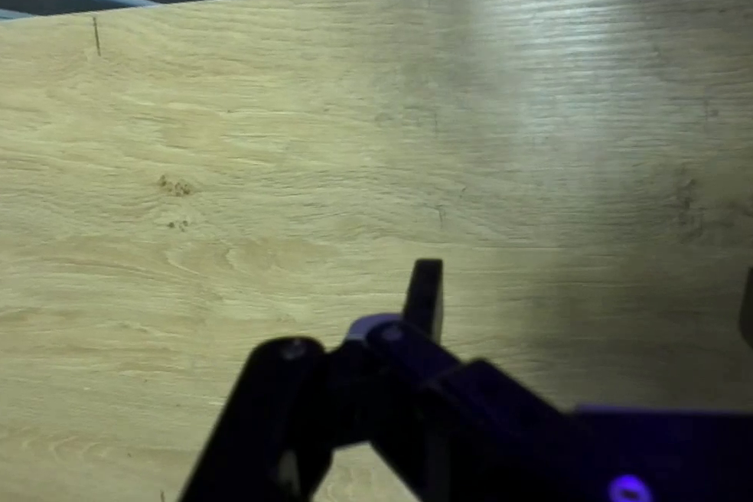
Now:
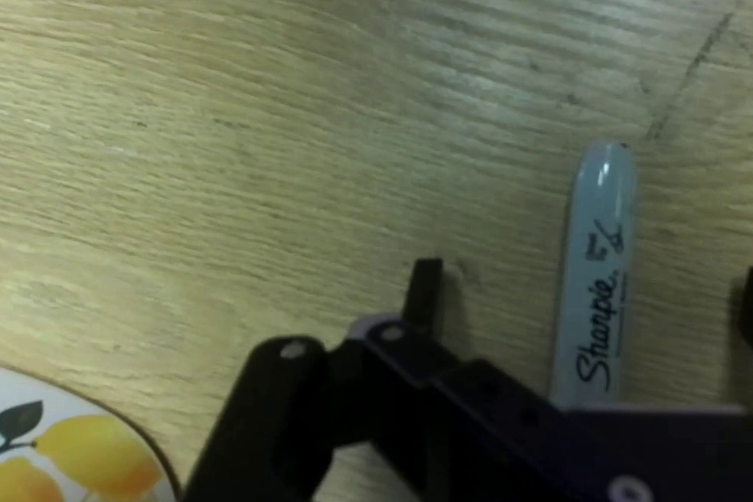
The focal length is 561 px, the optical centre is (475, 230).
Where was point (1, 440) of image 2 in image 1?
out of view
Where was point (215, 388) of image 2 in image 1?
out of view
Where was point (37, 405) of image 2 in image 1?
out of view
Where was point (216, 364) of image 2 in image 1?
out of view
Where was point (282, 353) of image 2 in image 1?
on the gripper
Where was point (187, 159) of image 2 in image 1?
hidden
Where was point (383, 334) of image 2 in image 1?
on the gripper
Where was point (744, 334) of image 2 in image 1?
on the gripper
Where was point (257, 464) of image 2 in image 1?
on the gripper
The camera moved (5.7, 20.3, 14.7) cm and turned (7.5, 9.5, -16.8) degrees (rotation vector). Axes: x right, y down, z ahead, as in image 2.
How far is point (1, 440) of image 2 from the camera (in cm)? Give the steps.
Match in image 1: out of view, so can't triangulate
Depth ≈ 14.8 cm
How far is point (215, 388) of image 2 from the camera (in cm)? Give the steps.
Match in image 1: out of view, so can't triangulate
Depth ≈ 18.3 cm
